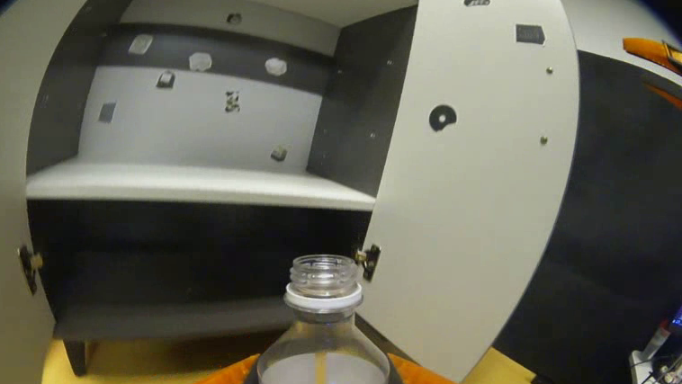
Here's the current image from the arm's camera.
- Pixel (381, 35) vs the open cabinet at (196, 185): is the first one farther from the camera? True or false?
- true
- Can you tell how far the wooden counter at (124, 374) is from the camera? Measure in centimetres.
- 23.3 centimeters
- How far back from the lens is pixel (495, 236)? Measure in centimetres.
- 25.6 centimeters
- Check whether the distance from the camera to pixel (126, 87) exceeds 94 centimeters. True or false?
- false
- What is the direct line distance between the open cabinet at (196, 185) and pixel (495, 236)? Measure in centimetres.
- 31.6 centimeters
